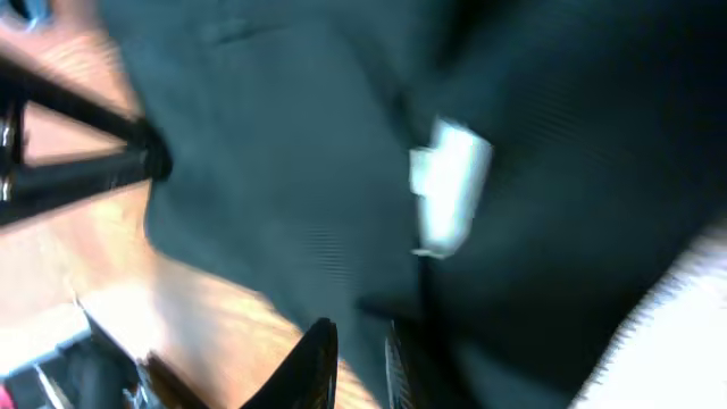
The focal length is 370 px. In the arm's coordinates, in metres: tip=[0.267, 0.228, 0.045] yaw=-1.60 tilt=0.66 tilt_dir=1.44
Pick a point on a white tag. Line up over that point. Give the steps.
White tag: at (449, 188)
Spot straight below the gripper: (440, 265)
Error right in the picture ~ 0.001 m
Error up in the picture ~ 0.029 m
Picture right, in the arm's axes = (cos(yaw), sin(yaw)) = (cos(-1.60), sin(-1.60)) = (-0.029, -1.000)
Picture up, in the arm's axes = (-sin(yaw), cos(yaw)) = (1.000, -0.029)
Move = error right * picture right + error up * picture up = 0.001 * (-0.029, -1.000) + 0.029 * (1.000, -0.029) = (0.029, -0.002) m
New position = tip + move = (0.267, 0.228) + (0.029, -0.002) = (0.296, 0.226) m
Distance to move = sqrt(0.029**2 + (-0.002)**2) = 0.029 m
Lined up before moving (within 0.02 m)? 0.029 >= 0.02, so no
